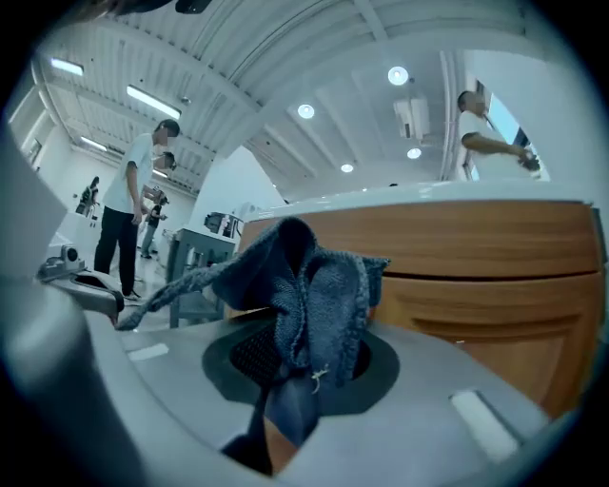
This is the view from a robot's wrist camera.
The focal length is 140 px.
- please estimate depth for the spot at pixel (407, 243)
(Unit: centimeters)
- 12.3 cm
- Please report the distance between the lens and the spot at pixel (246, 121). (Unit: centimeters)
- 193.0 cm
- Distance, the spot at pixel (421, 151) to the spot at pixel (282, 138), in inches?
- 247.5 in
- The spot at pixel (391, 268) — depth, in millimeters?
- 127 mm
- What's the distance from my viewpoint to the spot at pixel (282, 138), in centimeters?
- 621.0 cm
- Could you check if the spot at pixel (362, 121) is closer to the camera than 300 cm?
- no
